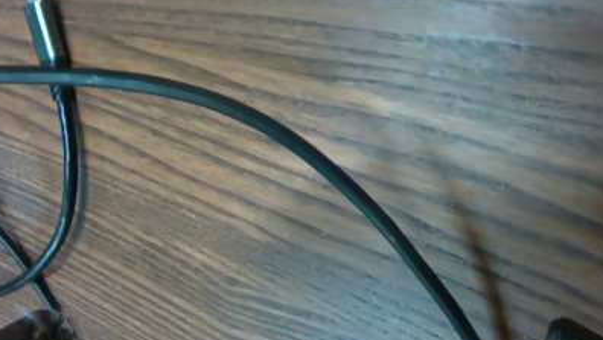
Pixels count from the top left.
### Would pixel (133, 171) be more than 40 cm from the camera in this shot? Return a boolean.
False

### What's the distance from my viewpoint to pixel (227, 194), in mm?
Roughly 164 mm.

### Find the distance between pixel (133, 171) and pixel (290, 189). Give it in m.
It's about 0.065 m.

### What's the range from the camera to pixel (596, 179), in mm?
113 mm.

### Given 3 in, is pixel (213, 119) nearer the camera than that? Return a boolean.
False

